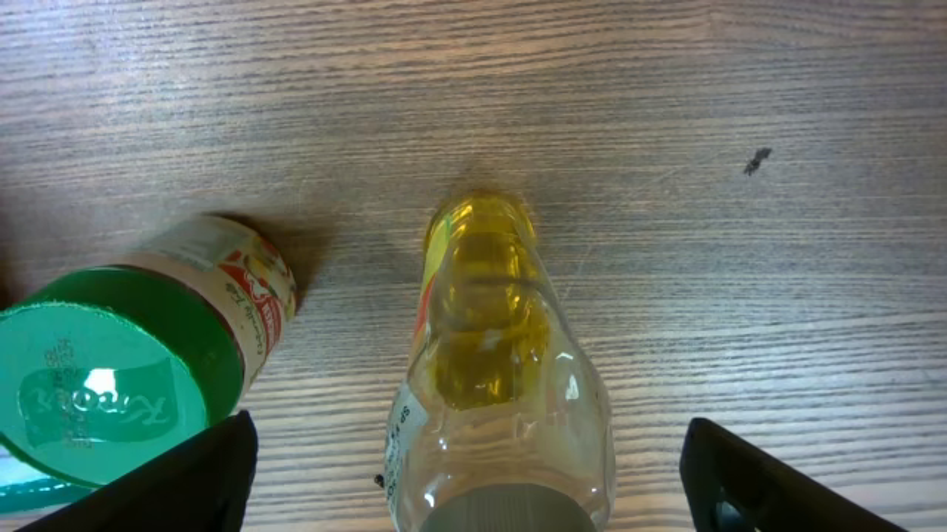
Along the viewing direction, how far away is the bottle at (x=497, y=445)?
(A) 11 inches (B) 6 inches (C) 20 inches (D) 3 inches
(D) 3 inches
